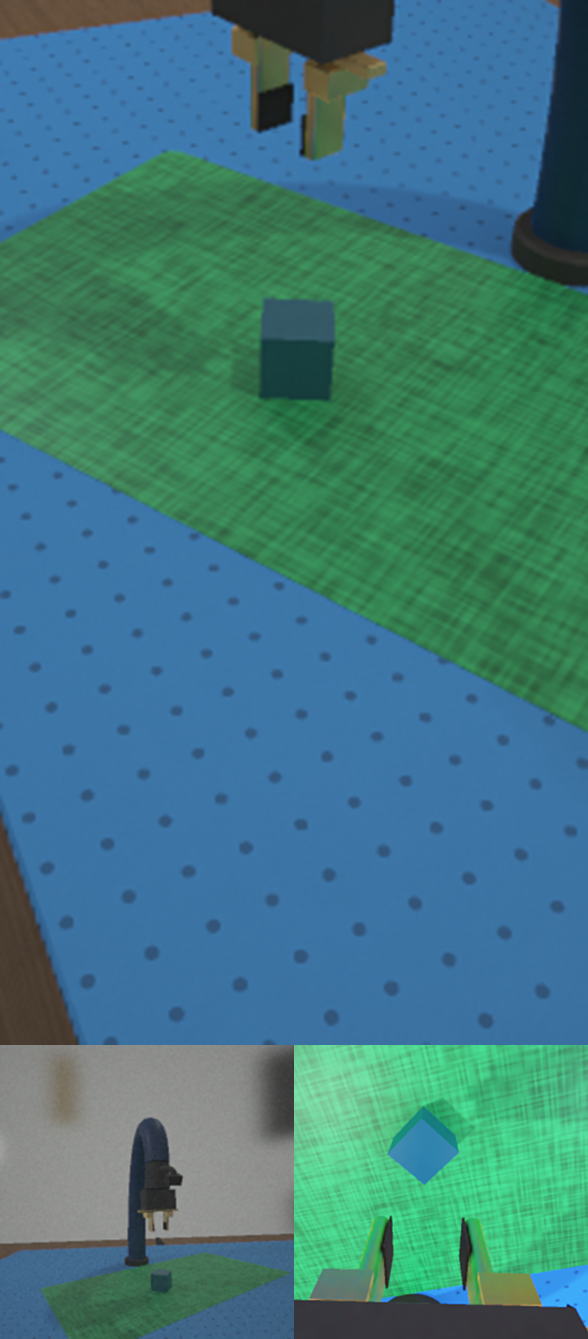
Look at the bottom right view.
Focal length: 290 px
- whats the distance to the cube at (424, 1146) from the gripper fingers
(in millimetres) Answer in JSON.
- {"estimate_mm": 110}
